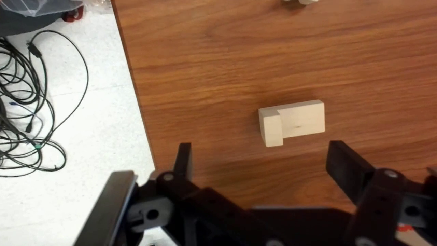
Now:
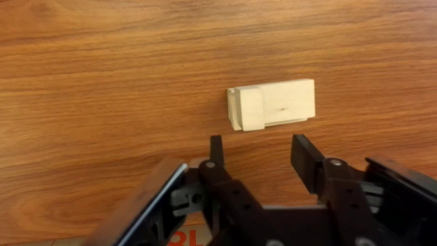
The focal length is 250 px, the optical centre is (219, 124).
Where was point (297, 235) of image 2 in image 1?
on the gripper
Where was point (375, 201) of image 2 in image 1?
on the gripper
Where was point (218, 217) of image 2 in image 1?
on the gripper
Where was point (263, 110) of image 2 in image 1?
moved
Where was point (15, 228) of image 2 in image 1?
hidden
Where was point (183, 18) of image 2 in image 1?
out of view
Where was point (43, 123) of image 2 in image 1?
[330, 117]
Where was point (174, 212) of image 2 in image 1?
on the gripper
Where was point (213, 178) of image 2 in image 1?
on the gripper
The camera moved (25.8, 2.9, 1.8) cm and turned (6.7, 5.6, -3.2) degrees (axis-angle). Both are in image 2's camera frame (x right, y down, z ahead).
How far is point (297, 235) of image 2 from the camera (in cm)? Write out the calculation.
Match in image 1: it moves with the camera, so can't triangulate
Depth ≈ 7.5 cm
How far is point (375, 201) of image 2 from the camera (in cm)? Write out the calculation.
Match in image 1: it moves with the camera, so can't triangulate
Depth ≈ 10.9 cm
